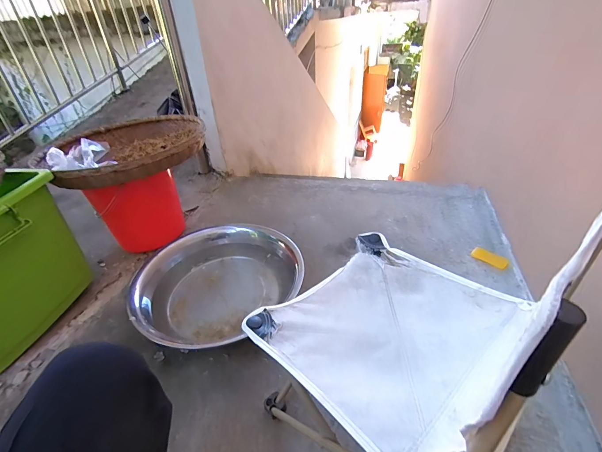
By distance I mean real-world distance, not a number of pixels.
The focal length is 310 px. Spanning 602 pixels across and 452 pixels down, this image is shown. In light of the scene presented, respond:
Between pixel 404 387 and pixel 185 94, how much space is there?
4.694ft

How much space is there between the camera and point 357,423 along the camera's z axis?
36.6 cm

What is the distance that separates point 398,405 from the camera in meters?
0.39

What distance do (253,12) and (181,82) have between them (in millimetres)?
745

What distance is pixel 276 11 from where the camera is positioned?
91.10 inches

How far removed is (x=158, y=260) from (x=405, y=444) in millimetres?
801

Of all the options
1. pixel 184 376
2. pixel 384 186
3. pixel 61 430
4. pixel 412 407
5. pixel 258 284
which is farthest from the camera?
pixel 384 186

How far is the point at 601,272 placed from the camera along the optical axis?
657mm

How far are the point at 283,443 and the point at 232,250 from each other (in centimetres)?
56.0

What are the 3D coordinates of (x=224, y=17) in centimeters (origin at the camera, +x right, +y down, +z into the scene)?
(-35.2, -96.5, 141.1)

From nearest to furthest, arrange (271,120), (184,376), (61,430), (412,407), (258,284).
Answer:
(61,430) → (412,407) → (184,376) → (258,284) → (271,120)

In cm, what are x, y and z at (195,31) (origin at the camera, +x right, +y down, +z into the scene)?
(-42.4, -77.8, 122.3)

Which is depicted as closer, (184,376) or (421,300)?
(421,300)

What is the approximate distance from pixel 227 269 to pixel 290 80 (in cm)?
187.3

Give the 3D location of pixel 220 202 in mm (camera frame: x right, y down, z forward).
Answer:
(-366, -106, 1392)

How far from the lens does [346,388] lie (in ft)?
1.38

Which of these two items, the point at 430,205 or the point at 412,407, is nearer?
the point at 412,407

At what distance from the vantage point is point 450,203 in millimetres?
1247

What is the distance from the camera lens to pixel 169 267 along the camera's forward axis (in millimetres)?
925

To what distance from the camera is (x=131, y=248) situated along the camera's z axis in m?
1.09

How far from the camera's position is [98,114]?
233.1cm

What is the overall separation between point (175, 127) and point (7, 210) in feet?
2.25

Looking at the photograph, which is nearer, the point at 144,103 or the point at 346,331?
the point at 346,331
